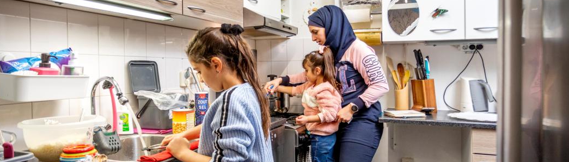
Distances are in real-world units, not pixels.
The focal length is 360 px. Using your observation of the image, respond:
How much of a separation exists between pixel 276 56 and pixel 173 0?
148 centimetres

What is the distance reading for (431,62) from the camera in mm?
2457

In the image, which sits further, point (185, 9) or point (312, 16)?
point (312, 16)

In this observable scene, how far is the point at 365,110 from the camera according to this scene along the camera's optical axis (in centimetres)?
192

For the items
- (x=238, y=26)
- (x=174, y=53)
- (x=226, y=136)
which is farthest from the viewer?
(x=174, y=53)

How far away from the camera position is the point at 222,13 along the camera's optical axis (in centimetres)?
178

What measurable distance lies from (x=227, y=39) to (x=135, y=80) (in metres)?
0.83

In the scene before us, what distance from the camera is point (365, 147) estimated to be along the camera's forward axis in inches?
73.0

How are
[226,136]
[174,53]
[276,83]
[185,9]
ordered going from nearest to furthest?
[226,136] → [185,9] → [174,53] → [276,83]

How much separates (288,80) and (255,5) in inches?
22.3

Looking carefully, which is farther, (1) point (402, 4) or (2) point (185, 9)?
(1) point (402, 4)

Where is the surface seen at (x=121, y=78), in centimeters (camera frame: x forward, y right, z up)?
(163, -73, 1)

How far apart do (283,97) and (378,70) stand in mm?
837

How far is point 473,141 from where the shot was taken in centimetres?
186

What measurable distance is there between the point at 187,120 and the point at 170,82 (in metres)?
0.52

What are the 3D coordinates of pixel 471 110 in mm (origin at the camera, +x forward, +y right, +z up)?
(2255, 1142, -182)

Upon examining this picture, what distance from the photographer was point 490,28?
206 cm

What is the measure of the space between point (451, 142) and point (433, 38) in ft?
2.51

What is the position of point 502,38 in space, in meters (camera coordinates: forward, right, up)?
(0.25, 0.15, 0.03)

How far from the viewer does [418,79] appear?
7.72 ft

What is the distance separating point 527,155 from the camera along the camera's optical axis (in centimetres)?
25

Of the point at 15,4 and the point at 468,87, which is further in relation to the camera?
the point at 468,87

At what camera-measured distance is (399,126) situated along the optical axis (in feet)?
8.51
